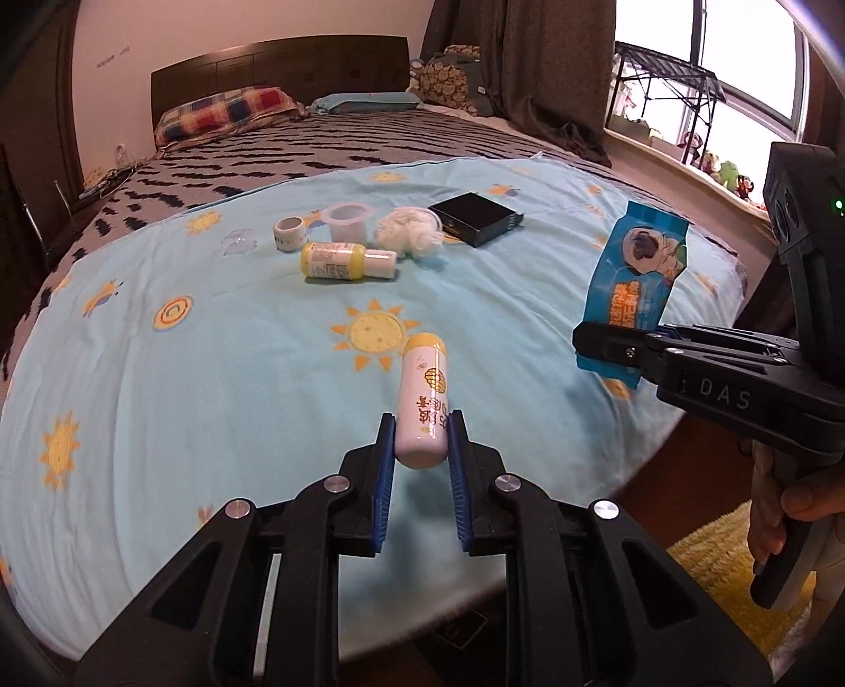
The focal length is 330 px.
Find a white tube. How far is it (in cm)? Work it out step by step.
Location: (423, 404)
Edge pixels: (398, 401), (446, 401)
Size in the image = 446 - 398 = 48 px
Physical size ≈ 1.7 cm
Distance from the camera = focal length · physical size / size in the image = 330 · 1.7 / 48 = 11.7 cm
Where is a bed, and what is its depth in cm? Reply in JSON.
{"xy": [212, 343], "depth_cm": 20.2}
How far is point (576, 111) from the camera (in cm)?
94.1
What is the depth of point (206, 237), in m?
0.325
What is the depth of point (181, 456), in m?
0.140
